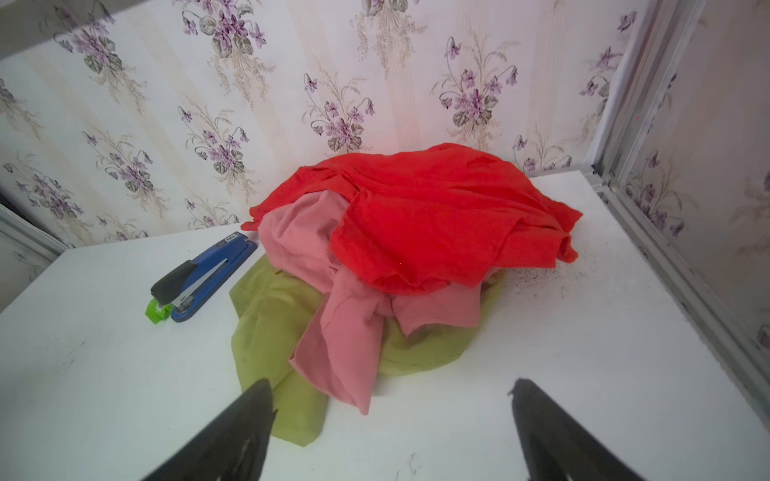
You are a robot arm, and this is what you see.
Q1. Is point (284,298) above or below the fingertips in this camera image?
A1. above

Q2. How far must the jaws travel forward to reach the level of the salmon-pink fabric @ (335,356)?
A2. 12.2 cm

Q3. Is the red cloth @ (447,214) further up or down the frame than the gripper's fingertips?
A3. up

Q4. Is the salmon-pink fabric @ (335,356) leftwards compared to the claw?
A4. yes

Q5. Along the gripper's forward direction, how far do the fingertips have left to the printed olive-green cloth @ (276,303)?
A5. 16.4 cm

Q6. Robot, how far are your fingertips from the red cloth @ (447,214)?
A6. 23.7 cm

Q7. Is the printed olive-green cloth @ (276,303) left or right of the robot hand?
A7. left

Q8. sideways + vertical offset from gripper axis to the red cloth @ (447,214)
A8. 7.0 cm right and 2.9 cm down

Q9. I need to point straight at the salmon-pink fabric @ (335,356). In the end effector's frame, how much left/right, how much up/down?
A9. 5.0 cm left and 12.3 cm down

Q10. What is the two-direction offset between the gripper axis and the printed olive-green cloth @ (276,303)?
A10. 11.6 cm left and 9.7 cm down

